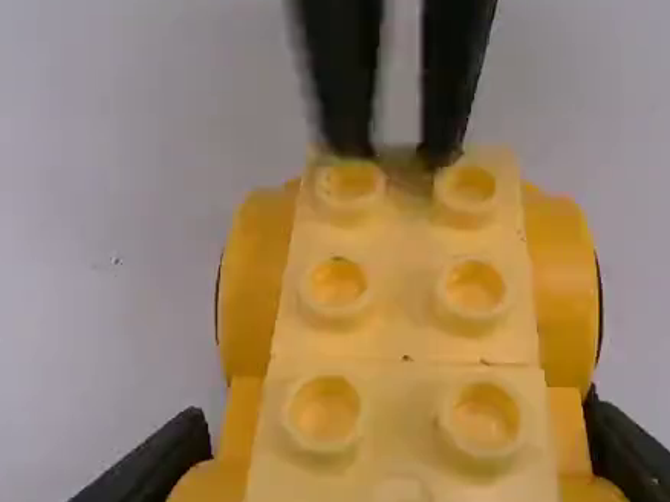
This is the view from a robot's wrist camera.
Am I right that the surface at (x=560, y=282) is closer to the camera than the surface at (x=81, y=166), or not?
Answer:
Yes
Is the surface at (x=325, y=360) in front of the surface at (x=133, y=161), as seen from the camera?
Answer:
Yes
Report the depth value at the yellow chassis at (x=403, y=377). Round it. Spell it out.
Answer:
Six centimetres
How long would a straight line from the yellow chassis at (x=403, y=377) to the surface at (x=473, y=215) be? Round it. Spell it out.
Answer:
Two centimetres
